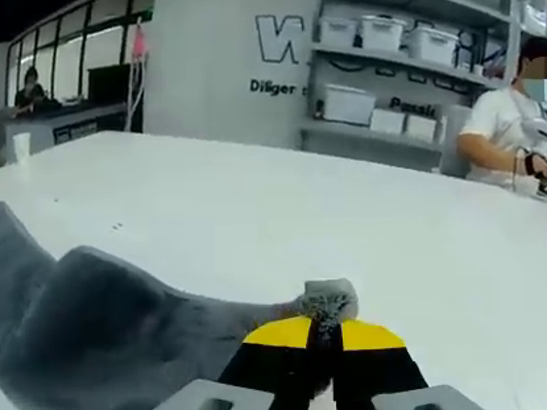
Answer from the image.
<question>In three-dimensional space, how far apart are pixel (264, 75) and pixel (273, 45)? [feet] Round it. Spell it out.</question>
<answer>one foot</answer>
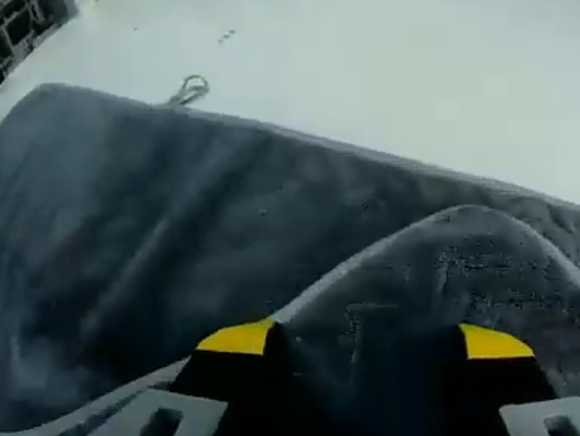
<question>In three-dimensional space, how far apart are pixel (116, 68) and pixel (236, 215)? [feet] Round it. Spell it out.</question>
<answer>one foot</answer>
